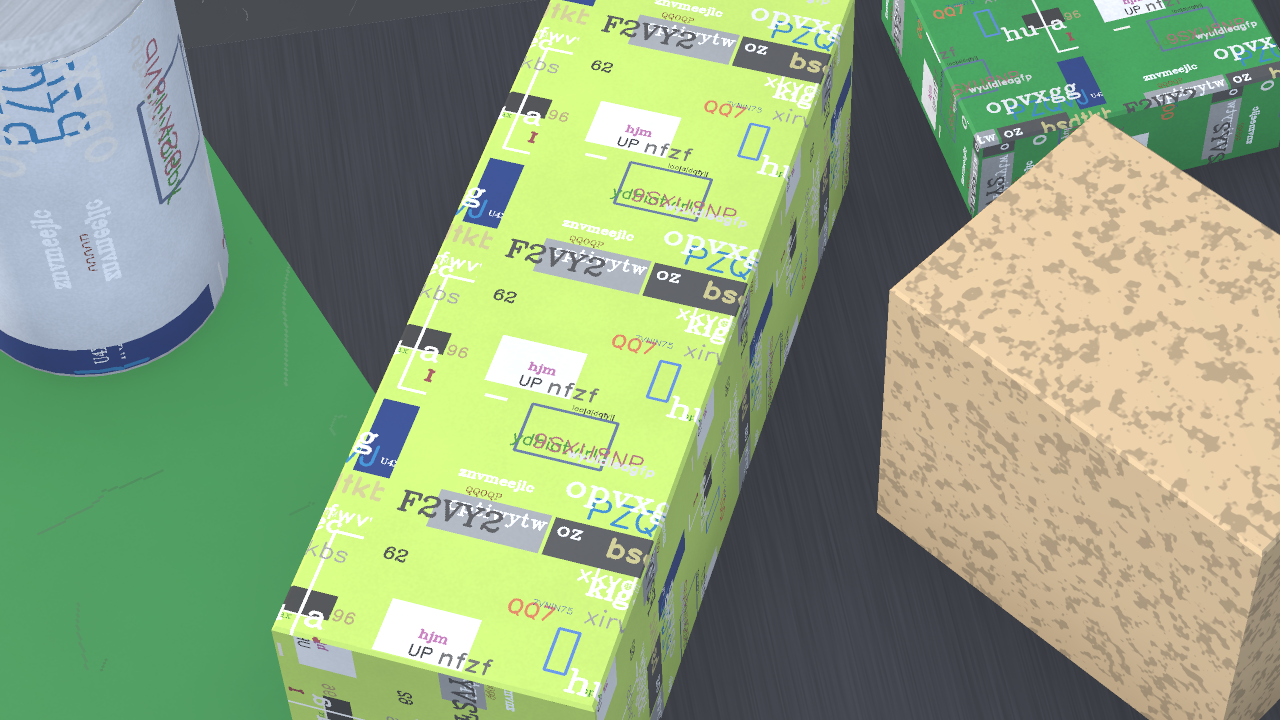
The spot at pixel [791, 317] appears at a camera distance of 76 cm.
The spot at pixel [1263, 216] appears at a camera distance of 79 cm.
The spot at pixel [322, 277] appears at a camera distance of 79 cm.
The spot at pixel [891, 542] appears at a camera distance of 74 cm.
The spot at pixel [1103, 362] appears at a camera distance of 66 cm.
The spot at pixel [522, 19] appears at a camera distance of 84 cm.
The spot at pixel [9, 375] has a depth from the camera of 78 cm.
